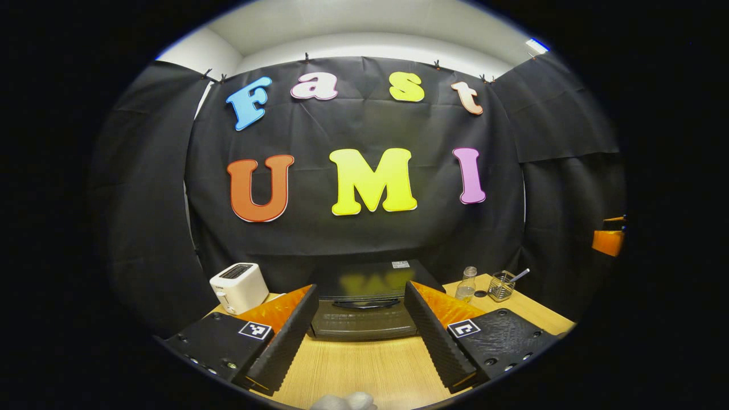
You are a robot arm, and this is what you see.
The direct distance between the electric oven seen at (364, 302) and the spot at (420, 90) works out to 1.003 m.
Looking through the camera, the electric oven seen at (364, 302) is about 0.307 m away.
In this image, the depth of the spot at (420, 90) is roughly 0.698 m.
The spot at (390, 128) has a depth from the camera of 0.711 m.
The camera sees the spot at (428, 99) at a depth of 0.707 m.
Comparing the spot at (332, 208) and the spot at (245, 305), the smaller distance from the camera belongs to the spot at (245, 305).
